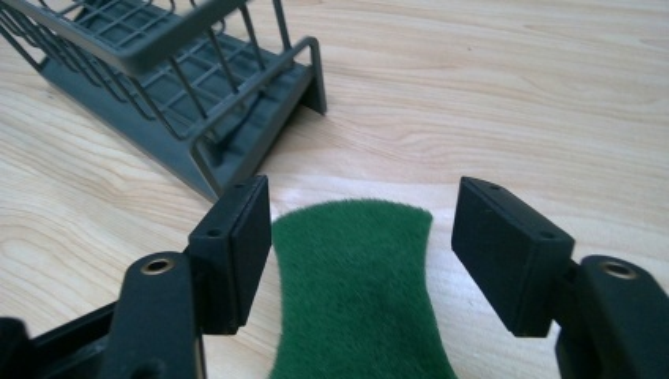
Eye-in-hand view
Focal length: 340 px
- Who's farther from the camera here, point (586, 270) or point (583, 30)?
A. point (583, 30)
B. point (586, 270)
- A
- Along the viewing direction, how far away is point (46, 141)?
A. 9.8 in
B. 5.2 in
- A
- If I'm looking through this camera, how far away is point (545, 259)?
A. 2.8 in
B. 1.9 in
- A
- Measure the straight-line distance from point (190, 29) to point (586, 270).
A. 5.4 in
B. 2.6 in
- A
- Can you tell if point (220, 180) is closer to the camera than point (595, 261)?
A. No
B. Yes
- A
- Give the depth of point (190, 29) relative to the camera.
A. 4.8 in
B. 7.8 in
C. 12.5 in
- A
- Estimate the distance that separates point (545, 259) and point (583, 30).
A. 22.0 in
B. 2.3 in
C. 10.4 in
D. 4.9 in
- C
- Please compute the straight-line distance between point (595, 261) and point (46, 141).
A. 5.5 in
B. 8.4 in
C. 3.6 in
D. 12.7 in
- D
